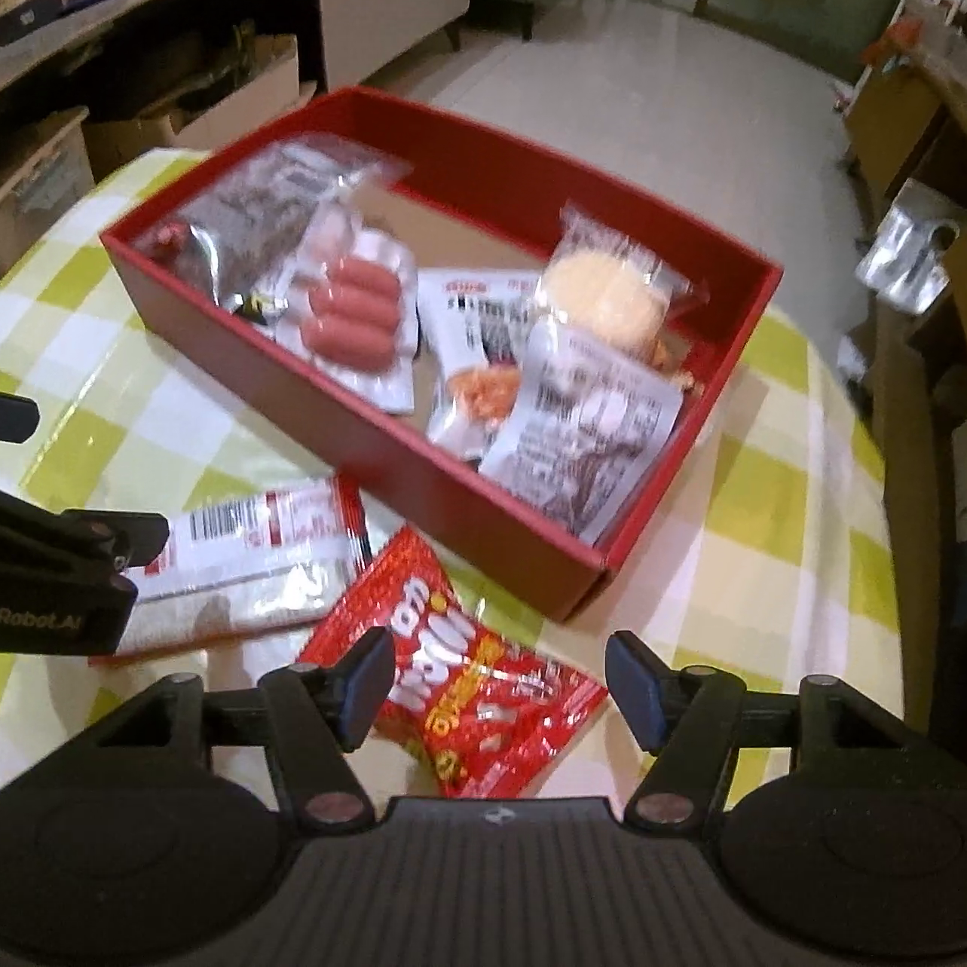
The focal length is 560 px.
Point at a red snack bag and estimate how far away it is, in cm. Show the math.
Position in the image: (487, 706)
Edge pixels: (346, 592), (549, 761)
Apparent span = √((549 - 346)² + (761 - 592)²) = 264 px
True span ≈ 9.3 cm
Distance from the camera = focal length · true span / apparent span = 560 · 9.3 / 264 = 19.7 cm
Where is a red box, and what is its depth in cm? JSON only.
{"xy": [508, 186], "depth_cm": 27.3}
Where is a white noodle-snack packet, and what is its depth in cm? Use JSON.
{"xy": [475, 315], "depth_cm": 24.7}
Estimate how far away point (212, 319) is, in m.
0.183
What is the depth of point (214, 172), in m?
0.230
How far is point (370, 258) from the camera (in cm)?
24.0
